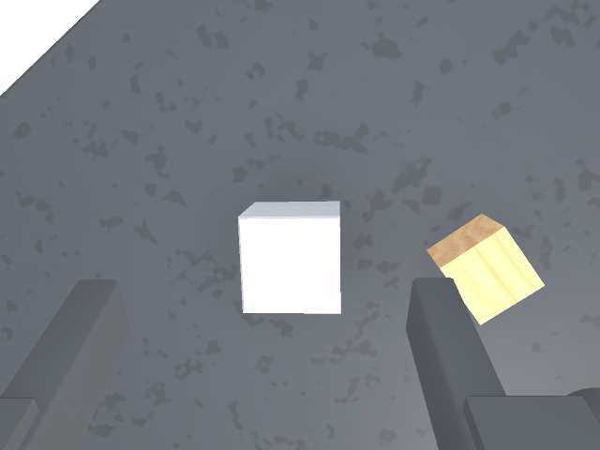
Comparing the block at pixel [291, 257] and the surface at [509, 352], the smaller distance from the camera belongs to the block at pixel [291, 257].
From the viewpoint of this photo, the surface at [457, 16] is 17.3 cm away.
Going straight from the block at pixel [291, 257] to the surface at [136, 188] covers 7.9 cm.
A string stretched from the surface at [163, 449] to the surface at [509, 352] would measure 16.3 cm.
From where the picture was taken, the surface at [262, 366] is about 20.8 cm away.
